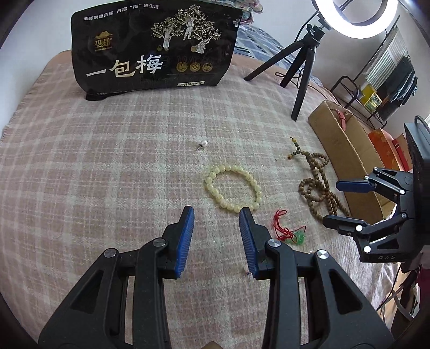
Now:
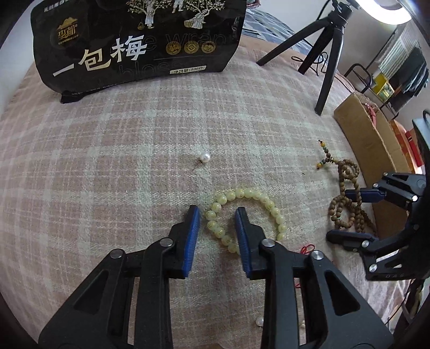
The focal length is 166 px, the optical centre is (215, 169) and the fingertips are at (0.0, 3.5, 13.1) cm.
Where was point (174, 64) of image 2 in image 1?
[181, 79]
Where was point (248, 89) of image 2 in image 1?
[235, 100]
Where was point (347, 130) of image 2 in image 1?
[318, 131]
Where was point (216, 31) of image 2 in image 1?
[214, 55]
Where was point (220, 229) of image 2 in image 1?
[215, 190]
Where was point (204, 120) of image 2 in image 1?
[203, 120]
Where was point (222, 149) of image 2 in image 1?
[215, 139]
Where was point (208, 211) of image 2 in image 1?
[207, 176]
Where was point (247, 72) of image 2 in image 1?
[235, 87]
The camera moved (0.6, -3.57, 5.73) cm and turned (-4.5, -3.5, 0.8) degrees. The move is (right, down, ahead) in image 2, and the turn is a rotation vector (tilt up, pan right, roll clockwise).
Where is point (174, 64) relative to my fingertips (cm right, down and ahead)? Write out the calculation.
Same point in image 1: (181, 79)
Lens distortion: noticeable, but triangulation still works here
Corrected for the turn = (181, 79) rotated by (4.5, 3.5, -0.8) degrees = (189, 63)
Parallax in x = 189 − 174 = 15 px
Pixels from centre = 189 − 215 = -26 px
Depth = (focal length × move right − pixels from centre × move ahead) ÷ parallax = (166 × 0.6 − (-26) × 5.73) ÷ 15 = (99.6 − (-148.98)) ÷ 15 = 248.58 ÷ 15 = 16.6 cm
Right of the camera ≈ -4.9 cm
Down from the camera ≈ -12.6 cm
Offset = (right, down, depth) − fingertips = (-4.9, -12.6, 16.6) − (0.0, 3.5, 13.1) = (-4.9, -16.1, 3.5) cm
Would closing now pinch that exact spot? no
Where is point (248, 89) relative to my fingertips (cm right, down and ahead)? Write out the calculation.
Same point in image 1: (235, 100)
Lens distortion: too large to triangulate
Estimated depth ≈ 19.1 cm
Right of the camera ≈ 4.2 cm
Down from the camera ≈ -10.1 cm
Offset = (right, down, depth) − fingertips = (4.2, -10.1, 19.1) − (0.0, 3.5, 13.1) = (4.2, -13.6, 6.0) cm
Would closing now pinch that exact spot? no
